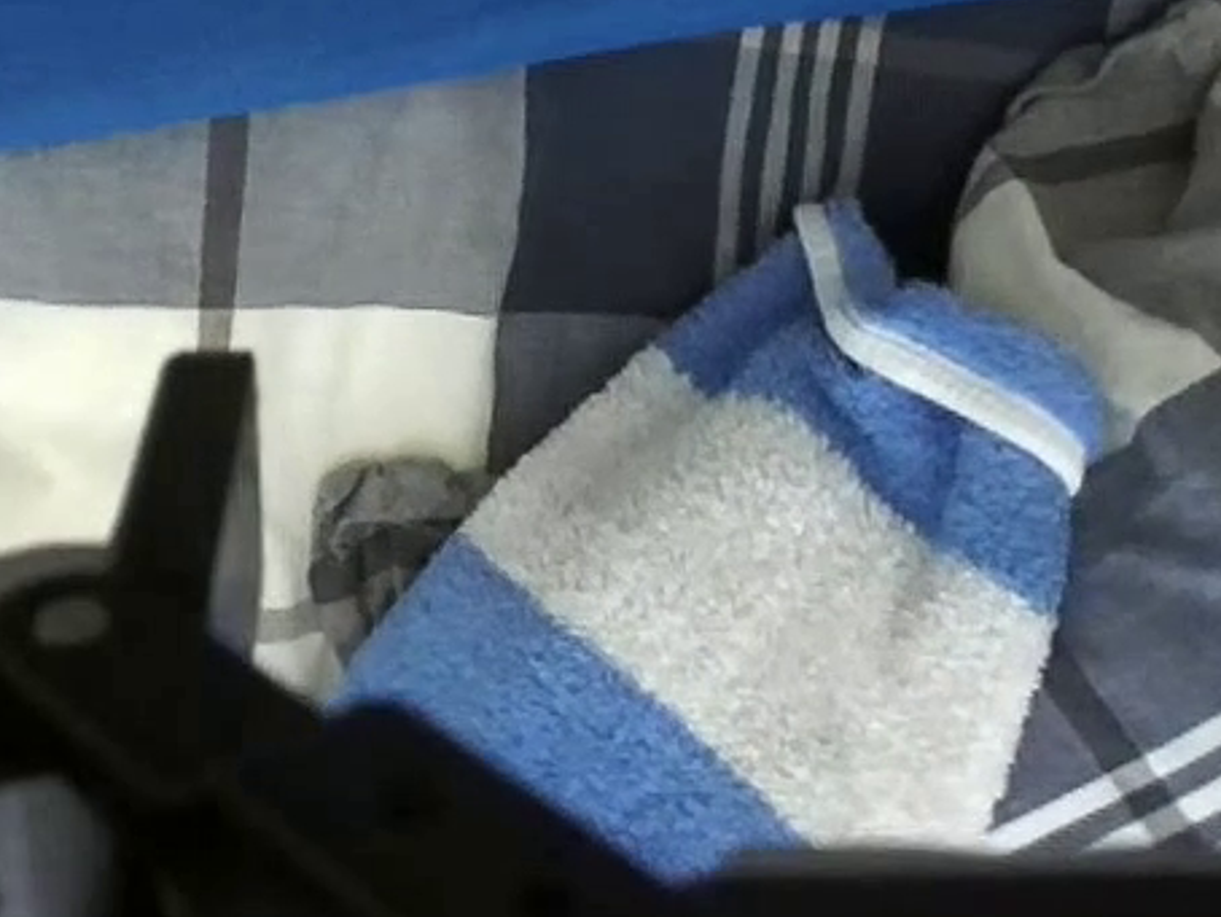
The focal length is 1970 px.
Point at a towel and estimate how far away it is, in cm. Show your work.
Location: (719, 627)
Edge pixels: (557, 430), (1018, 737)
Apparent size = √((1018 - 557)² + (737 - 430)²) = 554 px
Actual size ≈ 12.3 cm
Distance from the camera = focal length × actual size / apparent size = 1970 × 12.3 / 554 = 43.7 cm
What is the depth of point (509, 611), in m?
0.45
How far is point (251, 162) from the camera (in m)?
0.47
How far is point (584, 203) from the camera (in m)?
0.48
